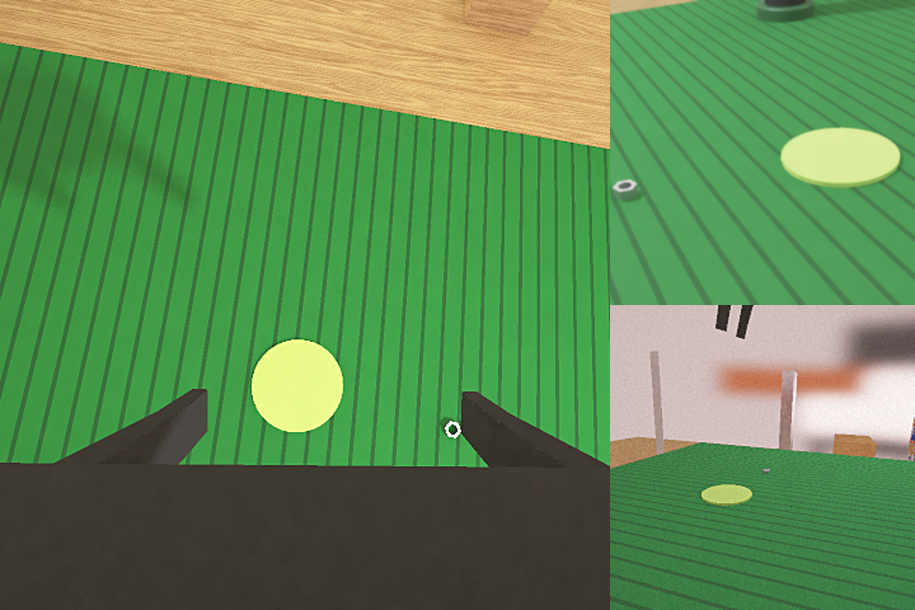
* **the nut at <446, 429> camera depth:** 0.44m.
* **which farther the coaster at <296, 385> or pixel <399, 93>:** Pixel <399, 93>.
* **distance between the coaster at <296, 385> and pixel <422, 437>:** 0.15m.
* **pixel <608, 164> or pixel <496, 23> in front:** Pixel <608, 164>.
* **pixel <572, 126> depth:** 1.45m.
